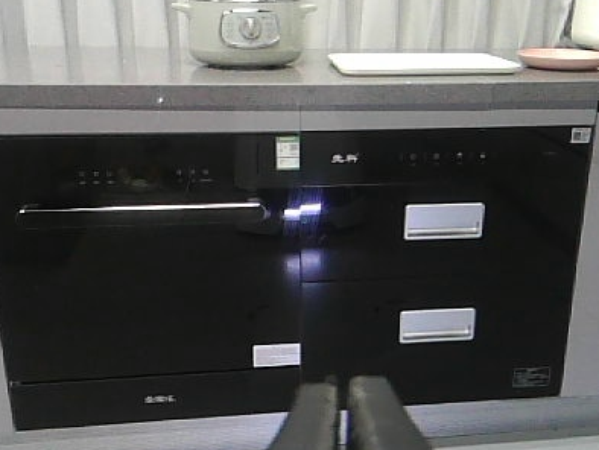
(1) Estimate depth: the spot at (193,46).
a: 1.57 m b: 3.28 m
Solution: a
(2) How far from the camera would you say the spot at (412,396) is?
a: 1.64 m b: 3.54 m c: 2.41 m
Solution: a
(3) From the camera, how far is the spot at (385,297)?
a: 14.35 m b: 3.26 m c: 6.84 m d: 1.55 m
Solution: d
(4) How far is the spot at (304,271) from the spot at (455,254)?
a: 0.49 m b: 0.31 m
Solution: b
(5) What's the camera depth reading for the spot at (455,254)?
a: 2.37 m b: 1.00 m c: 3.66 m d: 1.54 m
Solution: d
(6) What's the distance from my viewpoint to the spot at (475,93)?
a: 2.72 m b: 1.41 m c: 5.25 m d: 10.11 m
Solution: b
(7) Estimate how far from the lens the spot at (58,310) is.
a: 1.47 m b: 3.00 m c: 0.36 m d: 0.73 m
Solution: a
